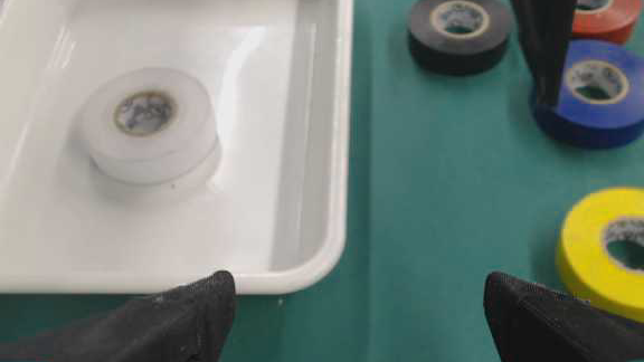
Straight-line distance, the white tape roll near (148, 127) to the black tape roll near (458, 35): 20.2 cm.
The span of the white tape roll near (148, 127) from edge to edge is 7.3 cm.
